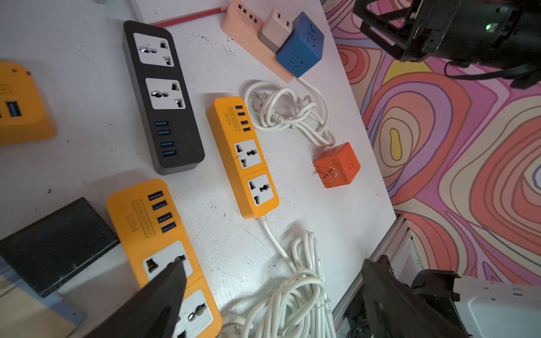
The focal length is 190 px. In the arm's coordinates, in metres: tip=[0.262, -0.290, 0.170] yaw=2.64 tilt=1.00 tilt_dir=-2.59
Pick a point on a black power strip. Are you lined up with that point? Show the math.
Black power strip: at (177, 153)
Spot straight below the gripper: (194, 256)
Error right in the picture ≈ -0.031 m
Error up in the picture ≈ 0.097 m
Picture right, in the arm's axes = (cos(yaw), sin(yaw)) = (cos(2.64), sin(2.64)) = (-0.877, 0.481)
Picture up, in the arm's axes = (-sin(yaw), cos(yaw)) = (-0.481, -0.877)
Move = error right × picture right + error up × picture up = -0.031 × (-0.877, 0.481) + 0.097 × (-0.481, -0.877) = (-0.019, -0.100) m
New position = tip + move = (0.262, -0.290) + (-0.019, -0.100) = (0.243, -0.390) m
Distance to move = √((-0.019)² + (-0.100)²) = 0.102 m
Lined up (within 0.02 m)? 0.102 ≥ 0.02, so no
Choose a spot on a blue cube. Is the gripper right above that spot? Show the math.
Blue cube: at (299, 54)
Spot straight below the gripper: (194, 256)
Error right in the picture ≈ 0.123 m
Error up in the picture ≈ 0.297 m
Picture right, in the arm's axes = (cos(yaw), sin(yaw)) = (cos(2.64), sin(2.64)) = (-0.877, 0.481)
Picture up, in the arm's axes = (-sin(yaw), cos(yaw)) = (-0.481, -0.877)
Move = error right × picture right + error up × picture up = 0.123 × (-0.877, 0.481) + 0.297 × (-0.481, -0.877) = (-0.251, -0.201) m
New position = tip + move = (0.262, -0.290) + (-0.251, -0.201) = (0.011, -0.491) m
Distance to move = √((-0.251)² + (-0.201)²) = 0.322 m
Lined up (within 0.02 m)? 0.322 ≥ 0.02, so no
